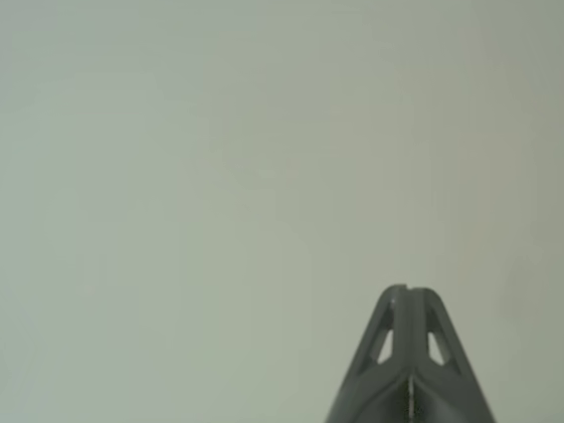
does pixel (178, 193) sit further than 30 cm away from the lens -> yes
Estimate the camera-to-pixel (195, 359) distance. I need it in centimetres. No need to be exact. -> 77
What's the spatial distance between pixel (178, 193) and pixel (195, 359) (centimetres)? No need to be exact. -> 27
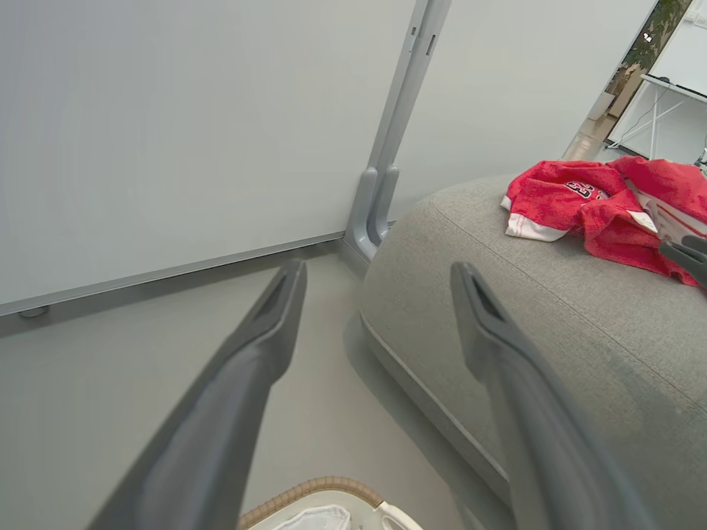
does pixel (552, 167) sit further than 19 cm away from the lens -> yes
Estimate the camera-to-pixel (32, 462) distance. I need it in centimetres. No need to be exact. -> 41
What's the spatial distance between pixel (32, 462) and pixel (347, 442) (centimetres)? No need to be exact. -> 38
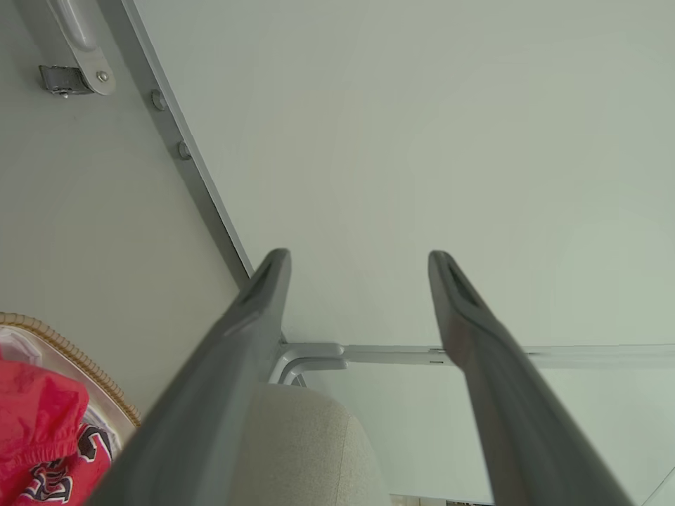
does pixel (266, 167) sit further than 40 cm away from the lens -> yes
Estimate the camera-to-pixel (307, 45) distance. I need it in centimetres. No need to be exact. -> 49
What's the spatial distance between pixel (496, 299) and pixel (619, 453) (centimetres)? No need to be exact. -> 76
